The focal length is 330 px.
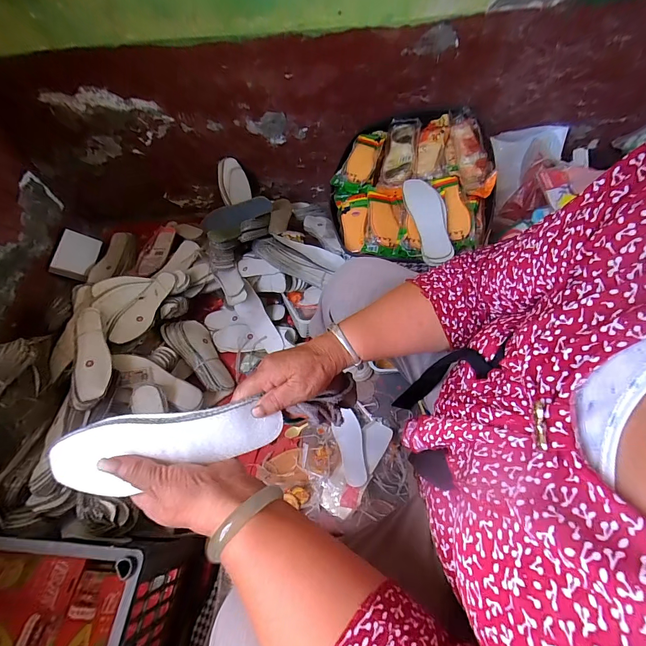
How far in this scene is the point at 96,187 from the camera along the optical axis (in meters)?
1.084

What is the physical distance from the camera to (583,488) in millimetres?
178

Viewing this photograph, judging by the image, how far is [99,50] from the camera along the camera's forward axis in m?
0.767

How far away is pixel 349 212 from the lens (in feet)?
2.429

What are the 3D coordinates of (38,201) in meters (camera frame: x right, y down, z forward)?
(-0.886, -0.385, 1.037)

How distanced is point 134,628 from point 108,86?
1145 mm

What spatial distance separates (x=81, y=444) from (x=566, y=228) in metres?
0.459

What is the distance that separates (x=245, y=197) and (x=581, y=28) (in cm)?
100.6

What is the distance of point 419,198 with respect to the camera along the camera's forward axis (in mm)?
685

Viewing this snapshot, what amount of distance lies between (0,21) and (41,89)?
0.131 meters

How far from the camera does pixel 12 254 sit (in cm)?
93.9

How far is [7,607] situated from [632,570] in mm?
951

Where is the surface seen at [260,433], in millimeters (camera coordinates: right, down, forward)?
(-63, 112, 347)

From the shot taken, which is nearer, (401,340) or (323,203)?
(401,340)

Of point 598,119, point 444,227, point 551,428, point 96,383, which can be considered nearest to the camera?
point 551,428

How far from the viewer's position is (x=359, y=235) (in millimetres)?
706

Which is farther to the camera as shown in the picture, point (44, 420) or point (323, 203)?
point (323, 203)

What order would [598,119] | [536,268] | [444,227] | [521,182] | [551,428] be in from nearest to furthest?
1. [551,428]
2. [536,268]
3. [444,227]
4. [521,182]
5. [598,119]

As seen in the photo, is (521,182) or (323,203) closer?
(521,182)

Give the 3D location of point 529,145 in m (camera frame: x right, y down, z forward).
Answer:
(0.620, -0.533, 0.917)

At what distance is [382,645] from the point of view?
0.237 m

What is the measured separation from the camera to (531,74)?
82.6 centimetres

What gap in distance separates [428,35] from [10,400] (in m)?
1.286
